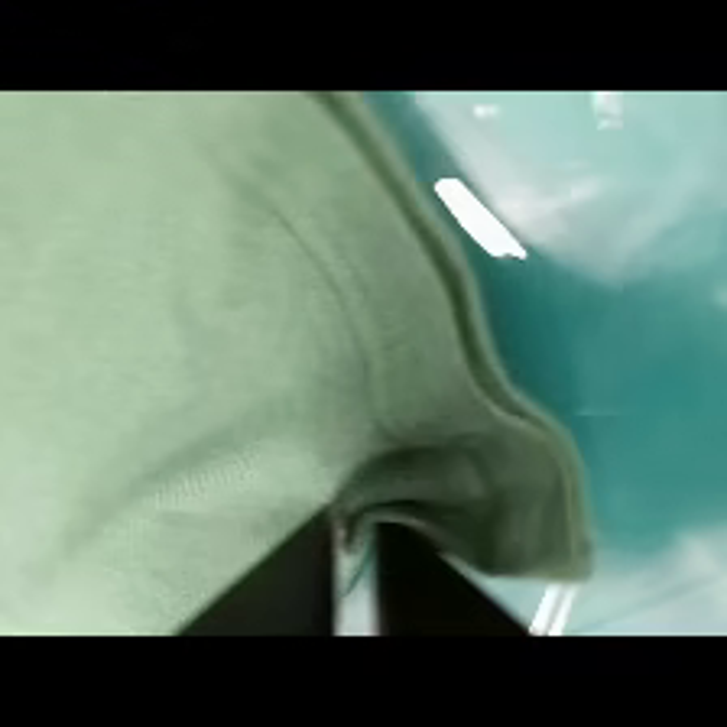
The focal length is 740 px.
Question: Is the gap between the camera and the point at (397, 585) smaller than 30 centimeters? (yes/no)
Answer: yes

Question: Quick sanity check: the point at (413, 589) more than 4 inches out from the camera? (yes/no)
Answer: yes

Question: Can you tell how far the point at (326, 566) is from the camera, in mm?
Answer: The point at (326, 566) sits about 168 millimeters away.

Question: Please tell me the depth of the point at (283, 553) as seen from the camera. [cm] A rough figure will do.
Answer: Estimated at 16 centimeters.

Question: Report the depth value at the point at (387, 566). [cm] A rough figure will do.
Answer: It's about 16 centimeters away.

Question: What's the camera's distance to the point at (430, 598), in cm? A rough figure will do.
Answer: It's about 14 centimeters away.

